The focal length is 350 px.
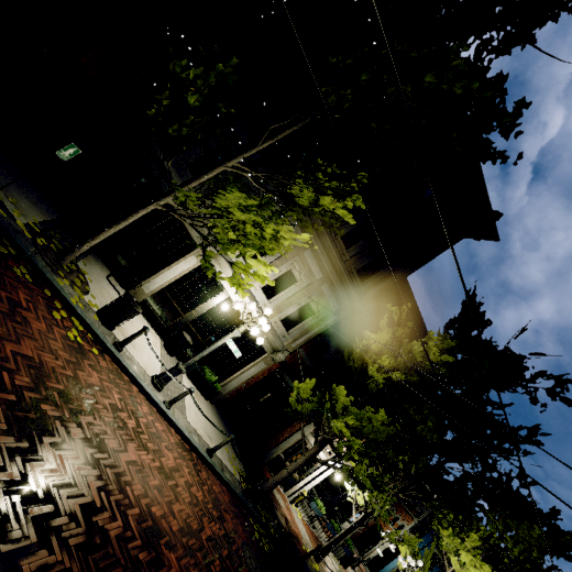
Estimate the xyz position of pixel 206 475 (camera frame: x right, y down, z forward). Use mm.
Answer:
(-2088, 4982, 8827)

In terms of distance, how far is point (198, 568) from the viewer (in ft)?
18.9

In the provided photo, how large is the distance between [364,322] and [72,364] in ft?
40.2

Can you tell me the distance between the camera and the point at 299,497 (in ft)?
52.9

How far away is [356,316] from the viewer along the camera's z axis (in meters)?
14.8

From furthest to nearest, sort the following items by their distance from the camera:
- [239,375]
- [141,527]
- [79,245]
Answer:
[239,375], [79,245], [141,527]

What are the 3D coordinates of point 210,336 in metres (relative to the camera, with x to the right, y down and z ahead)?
(-2.89, 1.95, 13.31)

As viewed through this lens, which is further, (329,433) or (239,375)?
(239,375)

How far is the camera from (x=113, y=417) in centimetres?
636

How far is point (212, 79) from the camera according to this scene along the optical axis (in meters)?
6.62

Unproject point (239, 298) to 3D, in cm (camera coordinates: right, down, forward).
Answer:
(-175, 51, 1313)

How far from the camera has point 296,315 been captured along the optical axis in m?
14.3

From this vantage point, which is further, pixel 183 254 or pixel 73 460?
pixel 183 254

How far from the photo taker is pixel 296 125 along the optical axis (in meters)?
8.81

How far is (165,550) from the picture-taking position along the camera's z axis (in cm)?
522

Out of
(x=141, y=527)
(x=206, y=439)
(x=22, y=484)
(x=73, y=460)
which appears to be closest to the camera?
(x=22, y=484)

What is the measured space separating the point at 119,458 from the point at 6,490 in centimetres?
239

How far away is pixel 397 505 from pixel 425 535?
3658 mm

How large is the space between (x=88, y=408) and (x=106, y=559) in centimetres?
244

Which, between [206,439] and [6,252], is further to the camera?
[206,439]

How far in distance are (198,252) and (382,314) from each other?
336 inches

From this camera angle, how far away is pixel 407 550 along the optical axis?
1609 cm

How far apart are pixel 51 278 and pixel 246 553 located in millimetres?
7759
